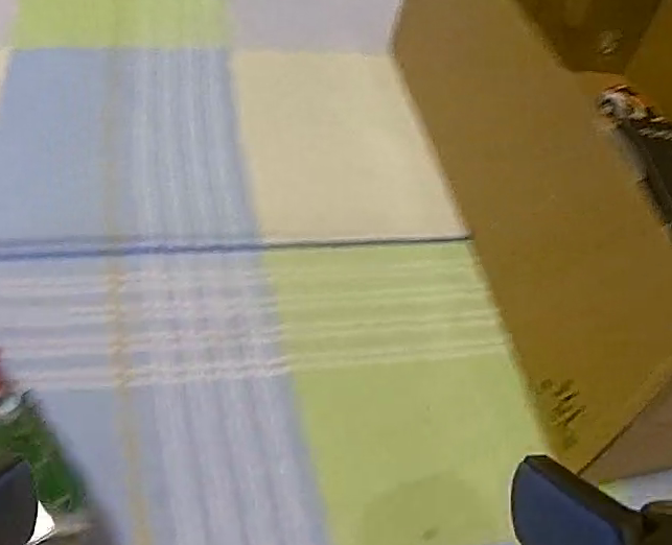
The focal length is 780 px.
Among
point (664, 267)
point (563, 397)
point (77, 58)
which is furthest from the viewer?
point (77, 58)

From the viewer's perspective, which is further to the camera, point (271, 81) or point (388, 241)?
point (271, 81)

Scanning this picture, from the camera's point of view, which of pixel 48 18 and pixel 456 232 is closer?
pixel 456 232

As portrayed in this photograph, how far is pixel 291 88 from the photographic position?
493 mm

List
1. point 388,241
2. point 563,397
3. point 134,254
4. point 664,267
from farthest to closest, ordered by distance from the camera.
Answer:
1. point 388,241
2. point 134,254
3. point 563,397
4. point 664,267

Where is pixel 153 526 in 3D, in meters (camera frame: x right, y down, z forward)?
(-0.072, 0.102, 0.295)

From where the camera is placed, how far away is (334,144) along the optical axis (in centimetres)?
46.9

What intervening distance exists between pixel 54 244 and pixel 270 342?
0.119m

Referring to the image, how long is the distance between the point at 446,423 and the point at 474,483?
0.033 m

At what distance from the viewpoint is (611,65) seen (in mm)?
592

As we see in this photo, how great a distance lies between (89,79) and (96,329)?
18.6 cm

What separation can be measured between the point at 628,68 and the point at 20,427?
1.745ft

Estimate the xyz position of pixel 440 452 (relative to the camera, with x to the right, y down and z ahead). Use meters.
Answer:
(0.049, 0.083, 0.351)

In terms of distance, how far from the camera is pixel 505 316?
404 mm

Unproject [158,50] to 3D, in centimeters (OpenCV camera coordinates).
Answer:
(-11.5, -14.6, 48.8)

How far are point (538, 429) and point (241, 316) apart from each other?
0.512 feet

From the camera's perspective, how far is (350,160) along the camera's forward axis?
46.2 centimetres

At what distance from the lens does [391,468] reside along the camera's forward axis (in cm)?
33.9

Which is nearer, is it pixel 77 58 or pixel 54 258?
pixel 54 258

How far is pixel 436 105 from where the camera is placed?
1.544ft

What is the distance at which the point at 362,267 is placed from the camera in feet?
1.348

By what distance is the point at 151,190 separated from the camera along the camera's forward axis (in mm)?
411

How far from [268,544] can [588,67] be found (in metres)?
0.458
